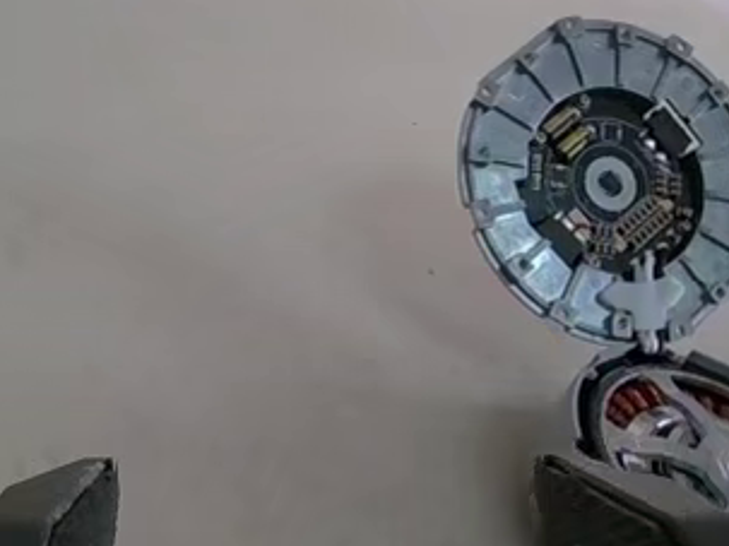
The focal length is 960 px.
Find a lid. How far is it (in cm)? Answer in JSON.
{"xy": [612, 179], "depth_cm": 23.3}
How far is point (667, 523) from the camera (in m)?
0.078
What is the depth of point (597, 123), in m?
0.234
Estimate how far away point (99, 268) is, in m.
0.228
